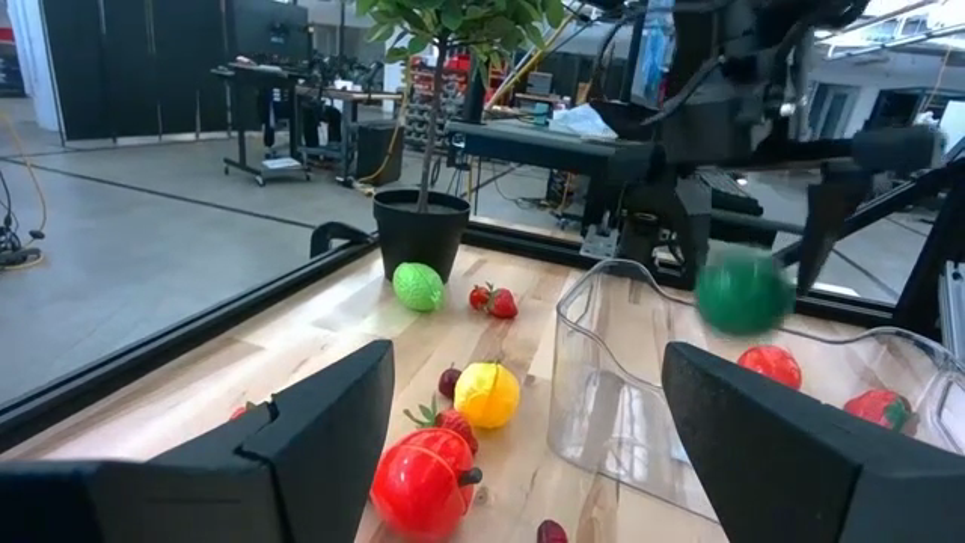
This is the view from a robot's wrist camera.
If the tomato @ [765, 359] were packed so it is in the same image column as the strawberry @ [447, 420], would that mean pushing it left?

yes

To increase the gap between the strawberry @ [447, 420] and the tomato @ [765, 359] by moving only the strawberry @ [447, 420], do I sweep it left or right in the image?

left

